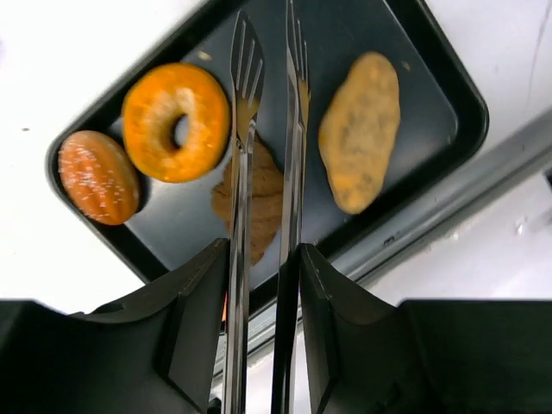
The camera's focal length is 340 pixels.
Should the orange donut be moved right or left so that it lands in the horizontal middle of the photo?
Right

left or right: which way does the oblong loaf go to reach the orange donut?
Left

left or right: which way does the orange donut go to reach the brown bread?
Right

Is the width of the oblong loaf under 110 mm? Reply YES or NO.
YES

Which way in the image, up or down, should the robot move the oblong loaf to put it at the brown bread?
Down

